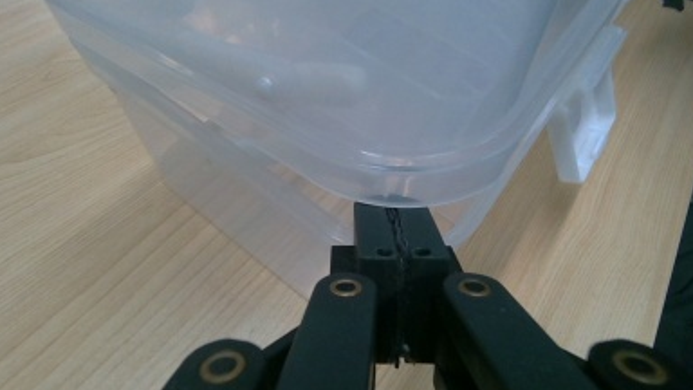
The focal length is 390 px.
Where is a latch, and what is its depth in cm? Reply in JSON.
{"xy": [585, 134], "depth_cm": 20.5}
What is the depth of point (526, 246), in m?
0.24
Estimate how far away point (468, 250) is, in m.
0.23
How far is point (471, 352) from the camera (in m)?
0.06
